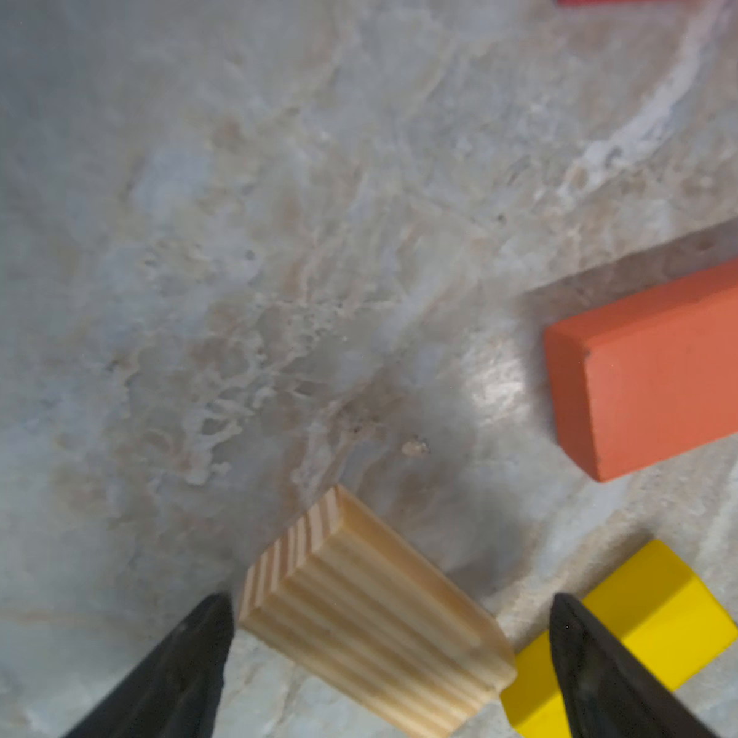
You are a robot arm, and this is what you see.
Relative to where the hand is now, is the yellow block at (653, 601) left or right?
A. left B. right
B
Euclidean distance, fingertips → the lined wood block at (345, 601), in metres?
0.017 m
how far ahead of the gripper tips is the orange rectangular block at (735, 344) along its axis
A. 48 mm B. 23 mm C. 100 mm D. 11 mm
D
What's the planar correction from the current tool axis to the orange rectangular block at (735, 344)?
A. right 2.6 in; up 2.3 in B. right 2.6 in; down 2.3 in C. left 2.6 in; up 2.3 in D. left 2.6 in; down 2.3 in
A
